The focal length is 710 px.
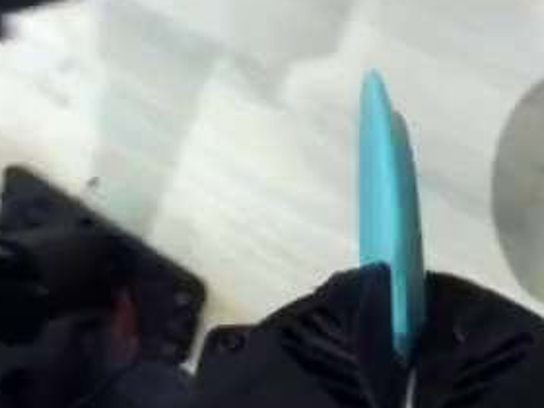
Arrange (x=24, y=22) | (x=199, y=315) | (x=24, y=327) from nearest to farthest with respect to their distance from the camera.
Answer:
(x=24, y=327) → (x=199, y=315) → (x=24, y=22)

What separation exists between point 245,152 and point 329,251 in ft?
0.269

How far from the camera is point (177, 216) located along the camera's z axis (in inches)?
19.55

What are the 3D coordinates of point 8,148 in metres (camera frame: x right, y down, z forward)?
(-0.197, -0.041, 0.589)

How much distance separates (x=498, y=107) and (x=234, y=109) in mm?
171

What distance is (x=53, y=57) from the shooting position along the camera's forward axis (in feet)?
1.778

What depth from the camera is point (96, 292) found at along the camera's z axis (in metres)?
0.505

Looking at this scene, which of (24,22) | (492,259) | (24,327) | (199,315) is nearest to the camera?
(492,259)

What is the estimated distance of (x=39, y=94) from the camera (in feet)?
1.828

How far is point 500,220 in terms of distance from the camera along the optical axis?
14.10 inches

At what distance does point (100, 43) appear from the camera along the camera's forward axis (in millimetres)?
512

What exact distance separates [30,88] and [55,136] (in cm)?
4.1

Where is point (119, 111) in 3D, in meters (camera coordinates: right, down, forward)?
(-0.101, -0.062, 0.512)

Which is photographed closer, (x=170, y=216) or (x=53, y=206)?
(x=170, y=216)

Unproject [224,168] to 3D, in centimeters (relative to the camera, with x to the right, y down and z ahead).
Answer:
(-2.9, -2.2, 46.5)

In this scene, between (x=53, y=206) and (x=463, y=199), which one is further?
(x=53, y=206)

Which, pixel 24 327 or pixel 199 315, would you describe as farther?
pixel 199 315

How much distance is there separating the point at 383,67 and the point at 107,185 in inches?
9.27

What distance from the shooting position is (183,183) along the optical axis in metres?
0.488

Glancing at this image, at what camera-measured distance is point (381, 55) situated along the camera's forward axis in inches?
15.15

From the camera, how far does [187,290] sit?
0.488 meters

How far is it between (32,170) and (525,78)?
15.19 inches

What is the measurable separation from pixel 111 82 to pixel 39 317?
162 mm
